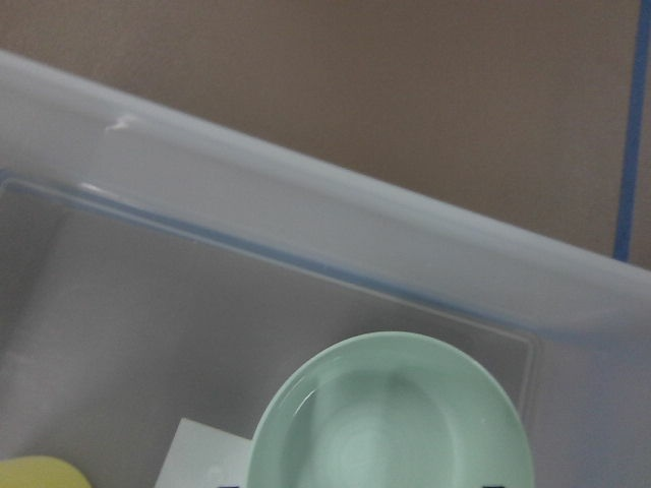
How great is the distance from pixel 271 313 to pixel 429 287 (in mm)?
81

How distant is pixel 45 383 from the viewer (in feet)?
0.71

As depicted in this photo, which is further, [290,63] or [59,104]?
[290,63]

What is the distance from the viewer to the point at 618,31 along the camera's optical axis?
1.019ft

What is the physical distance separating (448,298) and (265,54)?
0.17 metres

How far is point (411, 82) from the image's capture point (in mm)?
279

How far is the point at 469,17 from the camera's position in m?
0.29

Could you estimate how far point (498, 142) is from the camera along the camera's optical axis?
27.9 centimetres

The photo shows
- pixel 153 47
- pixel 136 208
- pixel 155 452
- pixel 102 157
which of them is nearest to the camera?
pixel 102 157

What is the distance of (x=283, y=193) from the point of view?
6.80 inches

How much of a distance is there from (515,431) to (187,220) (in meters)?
0.18

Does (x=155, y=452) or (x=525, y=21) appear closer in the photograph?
(x=155, y=452)

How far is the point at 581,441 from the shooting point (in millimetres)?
249

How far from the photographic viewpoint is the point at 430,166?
27.0 centimetres

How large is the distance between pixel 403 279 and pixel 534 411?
0.329ft

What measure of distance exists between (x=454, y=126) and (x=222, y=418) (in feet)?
0.67

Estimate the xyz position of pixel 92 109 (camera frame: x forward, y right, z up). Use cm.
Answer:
(14.9, -7.4, 4.3)

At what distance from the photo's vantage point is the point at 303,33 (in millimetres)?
275

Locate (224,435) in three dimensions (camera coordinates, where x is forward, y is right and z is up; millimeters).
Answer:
(223, -48, -89)

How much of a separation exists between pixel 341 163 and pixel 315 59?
0.211 ft

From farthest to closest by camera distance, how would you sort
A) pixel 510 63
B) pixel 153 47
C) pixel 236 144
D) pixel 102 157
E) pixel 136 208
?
pixel 510 63 > pixel 153 47 > pixel 136 208 > pixel 102 157 > pixel 236 144

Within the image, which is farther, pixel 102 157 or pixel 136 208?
pixel 136 208

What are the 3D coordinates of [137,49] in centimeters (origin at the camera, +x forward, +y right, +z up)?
(25.8, -10.3, 10.8)
